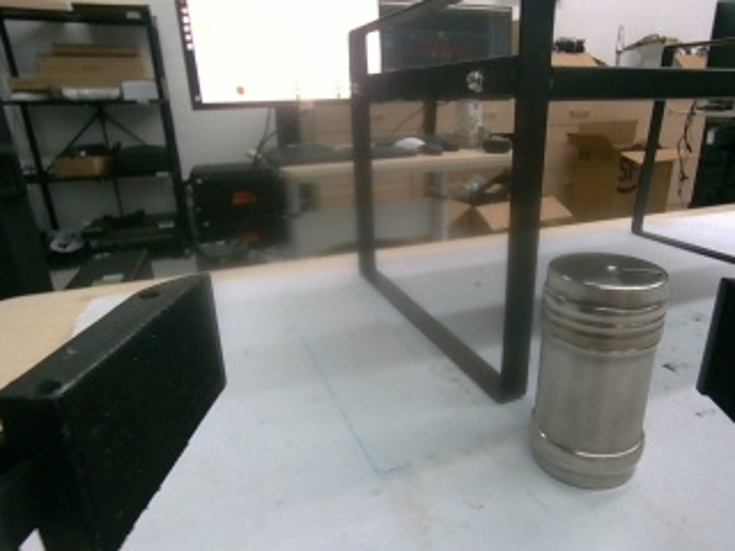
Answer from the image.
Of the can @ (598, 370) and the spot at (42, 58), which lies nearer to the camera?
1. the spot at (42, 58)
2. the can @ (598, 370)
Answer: 2
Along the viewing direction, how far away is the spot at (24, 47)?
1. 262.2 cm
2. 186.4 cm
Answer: 1
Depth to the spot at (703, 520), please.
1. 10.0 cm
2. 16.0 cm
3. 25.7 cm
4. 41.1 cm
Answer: 2
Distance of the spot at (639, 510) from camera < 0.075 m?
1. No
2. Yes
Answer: 1
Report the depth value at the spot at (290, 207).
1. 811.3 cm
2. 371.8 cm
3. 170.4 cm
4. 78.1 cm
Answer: 3
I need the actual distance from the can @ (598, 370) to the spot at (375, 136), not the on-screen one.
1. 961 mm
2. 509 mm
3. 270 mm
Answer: 3
